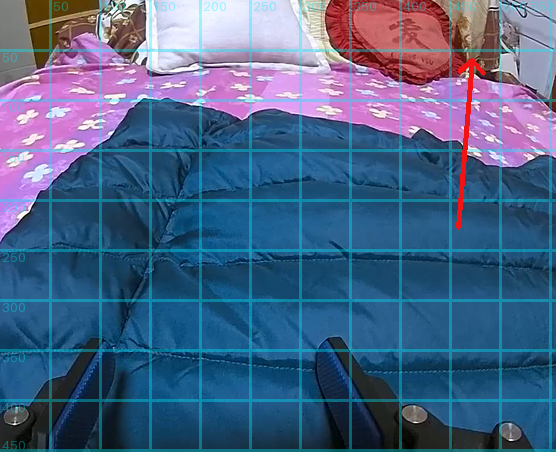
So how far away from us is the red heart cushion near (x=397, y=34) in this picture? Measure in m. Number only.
0.910
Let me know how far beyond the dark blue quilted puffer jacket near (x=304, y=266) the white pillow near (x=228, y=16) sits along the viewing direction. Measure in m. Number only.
0.552
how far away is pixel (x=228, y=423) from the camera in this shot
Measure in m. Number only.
0.104
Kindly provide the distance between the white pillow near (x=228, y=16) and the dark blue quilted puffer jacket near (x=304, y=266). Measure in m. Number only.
0.749
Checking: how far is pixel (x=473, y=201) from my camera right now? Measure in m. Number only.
0.196
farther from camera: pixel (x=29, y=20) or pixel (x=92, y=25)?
pixel (x=29, y=20)
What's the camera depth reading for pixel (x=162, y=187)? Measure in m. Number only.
0.218
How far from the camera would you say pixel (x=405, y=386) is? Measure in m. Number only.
0.114
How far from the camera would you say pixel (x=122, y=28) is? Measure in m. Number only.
0.796
